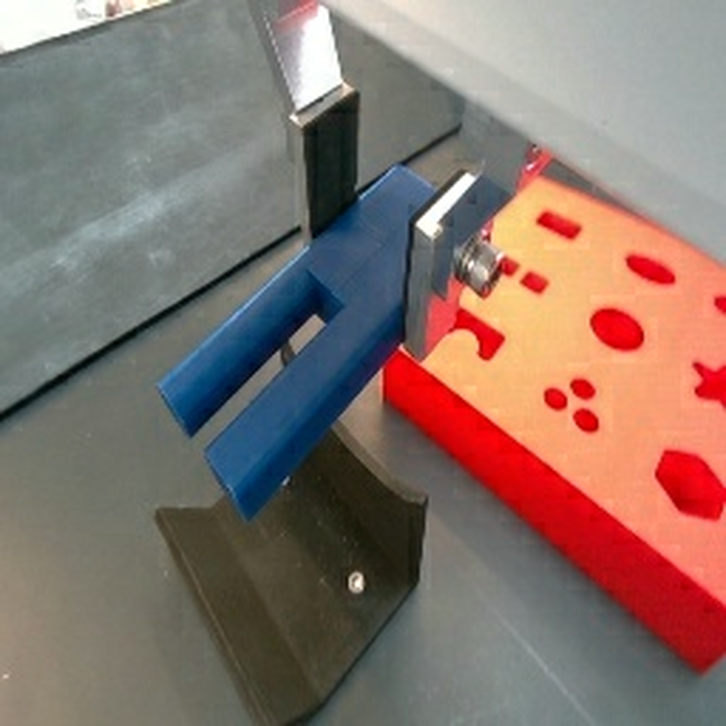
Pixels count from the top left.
Question: What distance is there between point <205, 333> and point <46, 426> in centimetres? Round it. Answer in a sentence.
Answer: Point <205, 333> and point <46, 426> are 13 cm apart.

Question: What distance is there between point <440, 582> and point <131, 319> in centimetres? Round it. Answer in a sentence.
Answer: Point <440, 582> and point <131, 319> are 31 cm apart.

Question: What distance is there between point <540, 494> and point <426, 673> in centimetres? Round it. Answer in a sentence.
Answer: Point <540, 494> and point <426, 673> are 10 cm apart.

Question: what depth is point <46, 426> at
Report lengths in centimetres. Round it. Answer in a sentence.
Answer: Seen from the camera, point <46, 426> lies at a depth of 35 cm.

Question: Point <426, 673> — depth in centimetres? Round it. Answer in a sentence.
Answer: In camera coordinates, point <426, 673> has a depth of 24 cm.

Question: distance camera point <440, 582>
Report lengths in centimetres. Round it. Answer in a sentence.
Answer: From where the picture was taken, point <440, 582> is about 27 cm away.

Question: From the viewpoint of this shot, is point <670, 537> under 10 cm away?
Answer: no

